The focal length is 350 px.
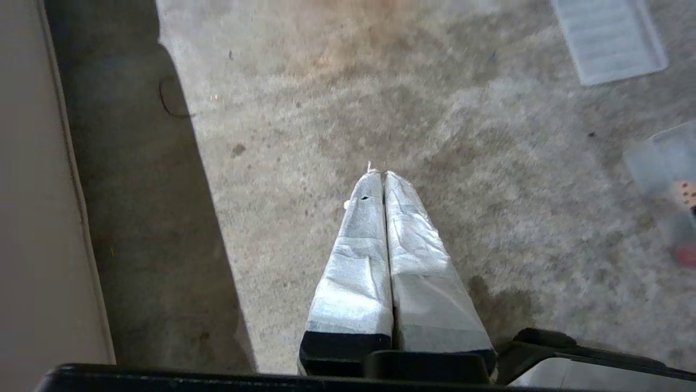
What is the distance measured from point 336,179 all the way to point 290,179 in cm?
8.5

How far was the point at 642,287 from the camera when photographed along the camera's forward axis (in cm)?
64.2

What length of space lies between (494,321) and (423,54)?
20.58 inches

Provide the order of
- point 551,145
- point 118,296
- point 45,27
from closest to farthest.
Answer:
point 45,27 < point 118,296 < point 551,145

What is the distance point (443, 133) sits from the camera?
67.5 cm

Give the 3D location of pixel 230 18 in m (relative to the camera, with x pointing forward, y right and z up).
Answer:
(0.697, -0.231, 0.366)

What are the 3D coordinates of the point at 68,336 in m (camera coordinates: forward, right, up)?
(0.375, -0.295, -0.142)

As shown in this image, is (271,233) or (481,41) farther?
(481,41)

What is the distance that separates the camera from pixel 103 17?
26.96 inches

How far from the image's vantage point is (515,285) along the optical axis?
63.3 cm

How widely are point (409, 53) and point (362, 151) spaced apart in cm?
22.6

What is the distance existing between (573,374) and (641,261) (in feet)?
1.389

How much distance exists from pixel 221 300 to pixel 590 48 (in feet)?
2.870

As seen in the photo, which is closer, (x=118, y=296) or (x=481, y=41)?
(x=118, y=296)

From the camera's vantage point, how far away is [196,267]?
0.614 m

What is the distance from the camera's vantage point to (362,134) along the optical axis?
0.667 m

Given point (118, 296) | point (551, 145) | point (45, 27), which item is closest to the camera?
point (45, 27)

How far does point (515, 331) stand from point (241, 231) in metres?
0.517

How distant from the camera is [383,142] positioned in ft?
2.186

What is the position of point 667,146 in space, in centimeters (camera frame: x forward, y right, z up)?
(69.1, 63.7, 11.3)

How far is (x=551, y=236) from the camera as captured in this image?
650 millimetres

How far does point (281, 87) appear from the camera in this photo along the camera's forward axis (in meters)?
0.677
